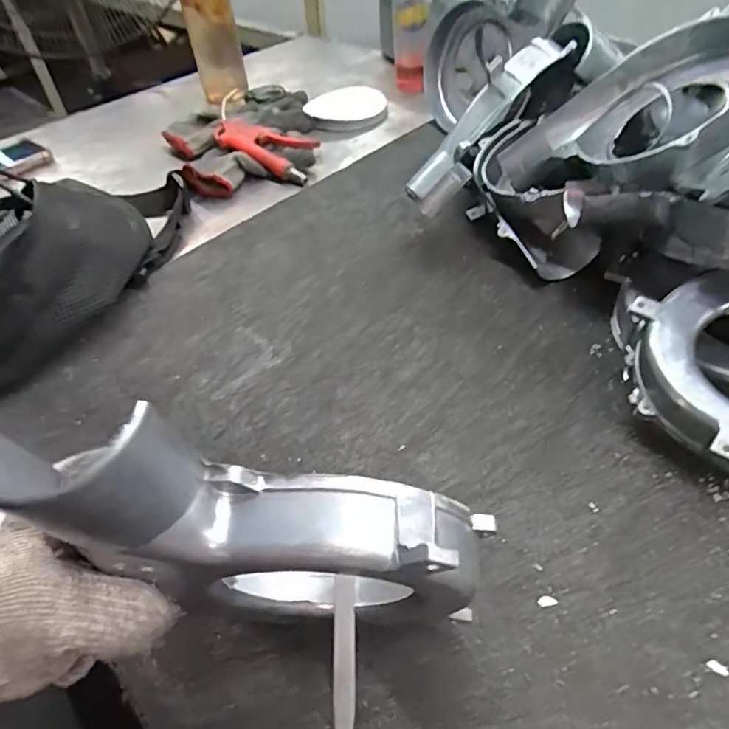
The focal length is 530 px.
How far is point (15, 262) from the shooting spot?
16.40 inches

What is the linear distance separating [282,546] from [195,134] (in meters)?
0.674

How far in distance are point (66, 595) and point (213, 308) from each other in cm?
32.2

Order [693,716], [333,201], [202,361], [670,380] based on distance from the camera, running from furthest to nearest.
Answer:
[333,201] → [202,361] → [670,380] → [693,716]

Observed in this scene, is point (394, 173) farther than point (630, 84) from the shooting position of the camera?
Yes

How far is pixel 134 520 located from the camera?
15.9cm

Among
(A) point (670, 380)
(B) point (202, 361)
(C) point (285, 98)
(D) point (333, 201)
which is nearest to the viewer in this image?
(A) point (670, 380)

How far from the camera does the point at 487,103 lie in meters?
0.454

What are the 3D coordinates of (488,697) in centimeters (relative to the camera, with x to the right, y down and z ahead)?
(6.1, 16.3, 25.8)

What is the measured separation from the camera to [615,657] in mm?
264

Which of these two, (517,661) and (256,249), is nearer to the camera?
(517,661)

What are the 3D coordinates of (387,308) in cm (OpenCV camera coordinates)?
(2.0, -4.9, 46.1)

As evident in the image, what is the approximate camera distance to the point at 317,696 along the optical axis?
0.264m

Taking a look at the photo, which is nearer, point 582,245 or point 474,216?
point 582,245

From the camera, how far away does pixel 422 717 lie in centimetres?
25.4

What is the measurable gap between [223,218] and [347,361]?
27.1 cm

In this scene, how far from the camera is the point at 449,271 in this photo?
0.490 metres

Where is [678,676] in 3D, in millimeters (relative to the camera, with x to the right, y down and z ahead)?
(153, 153, 257)

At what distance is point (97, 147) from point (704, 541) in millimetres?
840

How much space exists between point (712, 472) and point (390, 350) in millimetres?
233

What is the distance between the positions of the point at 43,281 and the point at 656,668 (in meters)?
0.486

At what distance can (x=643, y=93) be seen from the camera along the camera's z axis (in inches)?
17.98

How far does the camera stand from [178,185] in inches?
23.01
